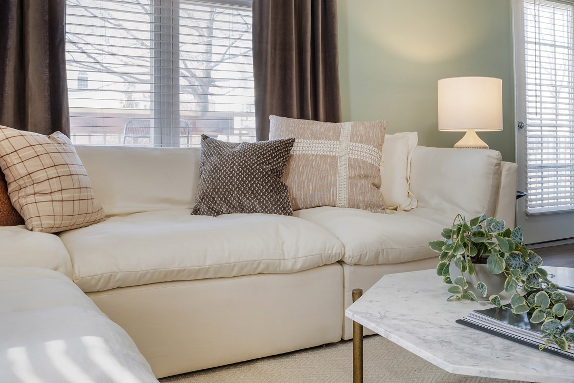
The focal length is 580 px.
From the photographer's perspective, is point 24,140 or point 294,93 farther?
point 294,93

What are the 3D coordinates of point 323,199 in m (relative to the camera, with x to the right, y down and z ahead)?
(0.17, 0.03, 2.66)

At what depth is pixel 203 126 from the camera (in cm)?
312

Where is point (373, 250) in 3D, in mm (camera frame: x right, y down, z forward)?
(338, 224, 2227)

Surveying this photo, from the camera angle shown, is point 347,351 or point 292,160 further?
point 292,160

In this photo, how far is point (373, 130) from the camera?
2775 mm

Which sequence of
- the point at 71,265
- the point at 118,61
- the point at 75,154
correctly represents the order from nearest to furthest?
the point at 71,265, the point at 75,154, the point at 118,61

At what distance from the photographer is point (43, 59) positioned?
2673mm

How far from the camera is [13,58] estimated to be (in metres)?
2.60

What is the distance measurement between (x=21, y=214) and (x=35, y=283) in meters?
0.79

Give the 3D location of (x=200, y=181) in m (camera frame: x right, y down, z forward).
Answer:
(-0.36, -0.05, 2.58)

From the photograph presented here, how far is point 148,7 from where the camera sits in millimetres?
2981

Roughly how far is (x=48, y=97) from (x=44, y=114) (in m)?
0.08

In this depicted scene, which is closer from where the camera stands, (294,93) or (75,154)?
(75,154)

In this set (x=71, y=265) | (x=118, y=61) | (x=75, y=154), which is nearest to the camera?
(x=71, y=265)

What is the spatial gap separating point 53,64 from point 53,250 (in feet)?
3.79

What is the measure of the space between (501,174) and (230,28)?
164 cm

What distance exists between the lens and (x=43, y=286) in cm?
143

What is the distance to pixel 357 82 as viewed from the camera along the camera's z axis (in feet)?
11.1

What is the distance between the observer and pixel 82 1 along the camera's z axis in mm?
2854

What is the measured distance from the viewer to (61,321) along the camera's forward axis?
1.12 metres

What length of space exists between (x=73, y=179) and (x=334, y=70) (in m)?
1.55

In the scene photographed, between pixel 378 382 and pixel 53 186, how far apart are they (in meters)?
1.30
